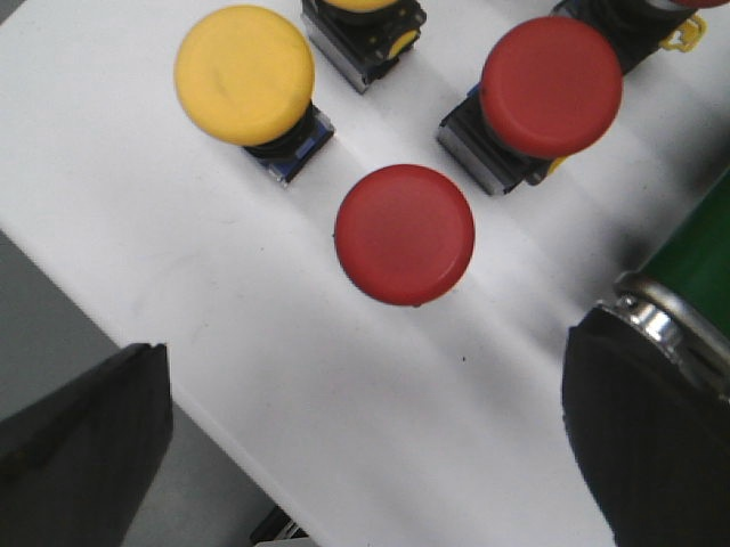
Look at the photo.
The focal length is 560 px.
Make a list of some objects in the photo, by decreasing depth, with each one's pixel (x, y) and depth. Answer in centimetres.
1. green cylinder: [694, 263]; 15.7 cm
2. red round cap: [551, 87]; 15.2 cm
3. yellow round cap: [244, 73]; 15.2 cm
4. red round cap: [404, 234]; 14.9 cm

